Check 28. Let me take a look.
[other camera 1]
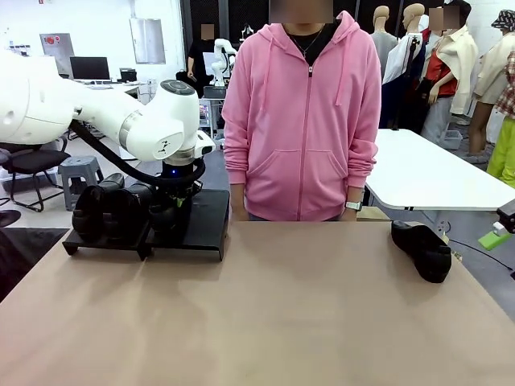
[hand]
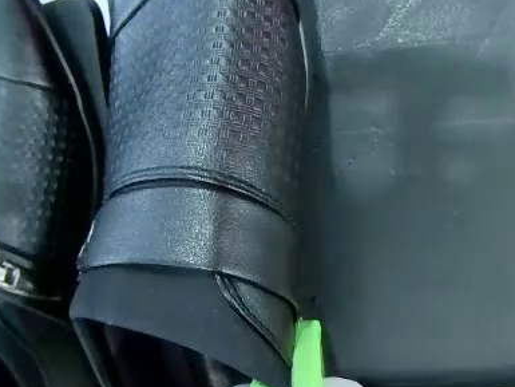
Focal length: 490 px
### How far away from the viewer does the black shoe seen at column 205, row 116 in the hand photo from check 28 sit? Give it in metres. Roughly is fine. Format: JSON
{"estimate_m": 0.13}

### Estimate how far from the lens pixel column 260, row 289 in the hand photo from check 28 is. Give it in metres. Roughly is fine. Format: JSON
{"estimate_m": 0.12}

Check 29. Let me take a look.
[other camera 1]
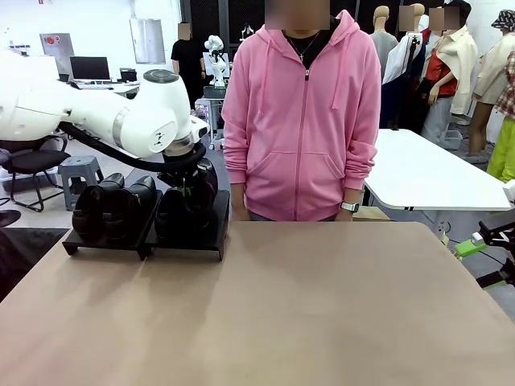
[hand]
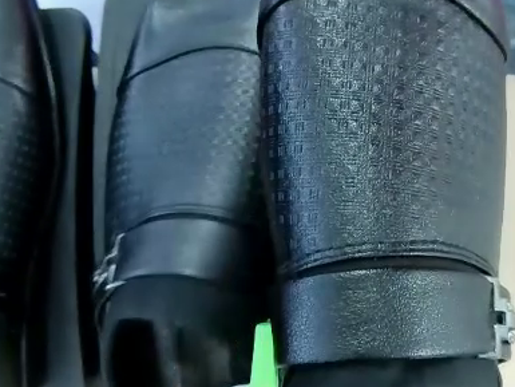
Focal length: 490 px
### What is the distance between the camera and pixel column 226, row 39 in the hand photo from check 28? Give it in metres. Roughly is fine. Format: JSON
{"estimate_m": 0.14}

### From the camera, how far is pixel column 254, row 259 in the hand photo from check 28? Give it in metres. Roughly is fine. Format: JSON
{"estimate_m": 0.12}

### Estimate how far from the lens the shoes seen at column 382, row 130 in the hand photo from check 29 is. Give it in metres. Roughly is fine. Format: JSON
{"estimate_m": 0.11}

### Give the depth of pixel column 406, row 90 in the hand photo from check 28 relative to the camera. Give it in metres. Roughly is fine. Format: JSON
{"estimate_m": 0.20}

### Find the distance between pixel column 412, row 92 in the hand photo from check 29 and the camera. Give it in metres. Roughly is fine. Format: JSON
{"estimate_m": 0.11}

